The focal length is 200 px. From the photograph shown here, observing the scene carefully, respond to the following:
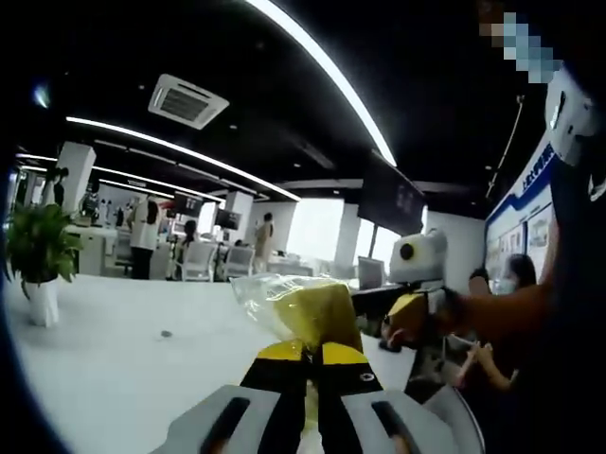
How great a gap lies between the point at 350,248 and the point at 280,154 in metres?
2.704

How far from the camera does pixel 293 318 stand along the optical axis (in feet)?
0.358

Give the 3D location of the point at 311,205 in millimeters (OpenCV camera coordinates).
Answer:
(-49, -1105, 5639)

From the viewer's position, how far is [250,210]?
639.0cm

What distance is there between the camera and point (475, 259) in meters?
2.906

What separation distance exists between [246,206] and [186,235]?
12.736 feet

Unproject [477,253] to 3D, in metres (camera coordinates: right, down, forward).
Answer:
(3.184, 0.162, 2.901)

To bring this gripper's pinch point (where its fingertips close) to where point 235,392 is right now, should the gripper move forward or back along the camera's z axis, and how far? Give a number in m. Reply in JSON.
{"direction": "back", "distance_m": 0.071}

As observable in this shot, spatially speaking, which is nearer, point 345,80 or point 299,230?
point 345,80

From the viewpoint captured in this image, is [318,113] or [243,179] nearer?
[318,113]

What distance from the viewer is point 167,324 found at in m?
0.484

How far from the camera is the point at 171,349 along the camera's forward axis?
1.241 feet

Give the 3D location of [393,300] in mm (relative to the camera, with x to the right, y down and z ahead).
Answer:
(106, 73, 242)

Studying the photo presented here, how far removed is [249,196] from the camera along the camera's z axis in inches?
242.91

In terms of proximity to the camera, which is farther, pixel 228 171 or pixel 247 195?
pixel 247 195

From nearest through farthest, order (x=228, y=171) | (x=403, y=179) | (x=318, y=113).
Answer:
(x=403, y=179), (x=318, y=113), (x=228, y=171)

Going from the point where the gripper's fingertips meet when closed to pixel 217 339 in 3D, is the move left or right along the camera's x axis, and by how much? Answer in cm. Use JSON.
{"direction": "left", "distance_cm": 29.4}

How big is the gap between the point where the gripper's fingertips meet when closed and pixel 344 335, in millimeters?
29

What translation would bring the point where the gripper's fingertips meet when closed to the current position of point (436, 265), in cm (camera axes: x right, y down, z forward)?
(16.2, -2.4, 9.9)

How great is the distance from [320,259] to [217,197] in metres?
4.220

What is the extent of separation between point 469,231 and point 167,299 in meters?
4.446

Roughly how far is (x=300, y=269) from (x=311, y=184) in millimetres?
3299

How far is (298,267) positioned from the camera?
1708mm

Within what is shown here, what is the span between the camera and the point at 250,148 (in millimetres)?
3405

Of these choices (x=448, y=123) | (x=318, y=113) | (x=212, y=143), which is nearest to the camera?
(x=448, y=123)

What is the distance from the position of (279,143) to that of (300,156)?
56.2cm

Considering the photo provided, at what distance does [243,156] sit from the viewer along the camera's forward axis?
12.203 feet
